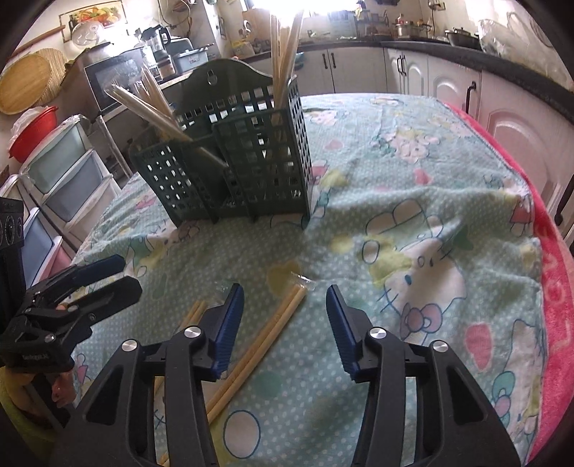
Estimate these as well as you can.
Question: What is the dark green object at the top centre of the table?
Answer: A dish rack

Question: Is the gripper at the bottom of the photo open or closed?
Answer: The gripper is open.

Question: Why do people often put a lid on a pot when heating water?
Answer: A lid traps heat, so the water boils sooner.

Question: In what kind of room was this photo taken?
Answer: A kitchen

Question: does pixel (115, 338) sit closer to the lens than the desk cloth at (413, 172) does
Write 1 for yes and 0 for no.
Answer: 1

Question: Between pixel (205, 160) and the desk cloth at (413, 172), how far is it?
Answer: Approximately 225 millimetres

